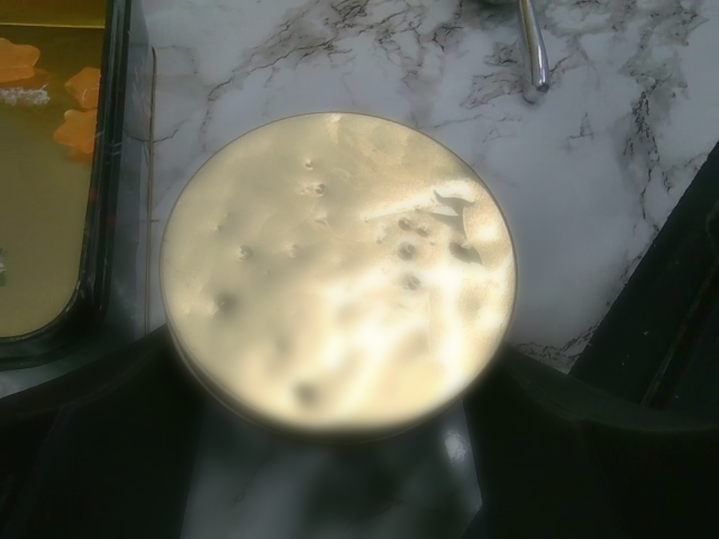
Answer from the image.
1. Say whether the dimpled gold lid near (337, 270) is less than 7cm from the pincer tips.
yes
